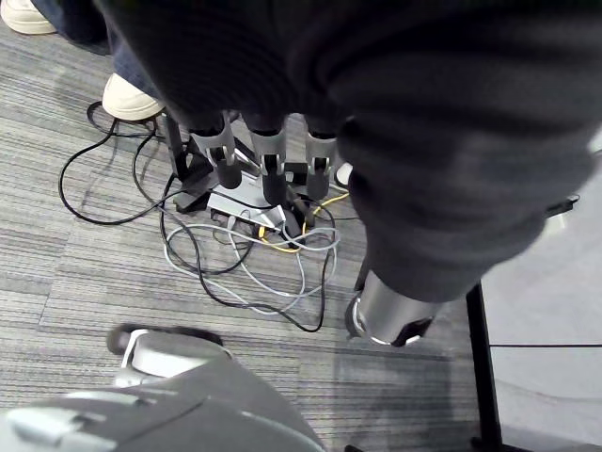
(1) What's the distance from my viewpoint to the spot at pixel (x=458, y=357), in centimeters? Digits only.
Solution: 82.4
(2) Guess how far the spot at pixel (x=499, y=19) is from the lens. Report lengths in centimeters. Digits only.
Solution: 4.1
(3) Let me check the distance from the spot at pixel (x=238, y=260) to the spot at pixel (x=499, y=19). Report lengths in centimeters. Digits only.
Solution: 66.3
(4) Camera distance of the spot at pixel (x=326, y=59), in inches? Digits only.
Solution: 2.2
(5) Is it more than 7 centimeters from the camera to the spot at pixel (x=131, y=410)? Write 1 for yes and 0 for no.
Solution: 1
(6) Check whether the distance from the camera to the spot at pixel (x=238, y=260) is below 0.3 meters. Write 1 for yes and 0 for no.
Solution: 0
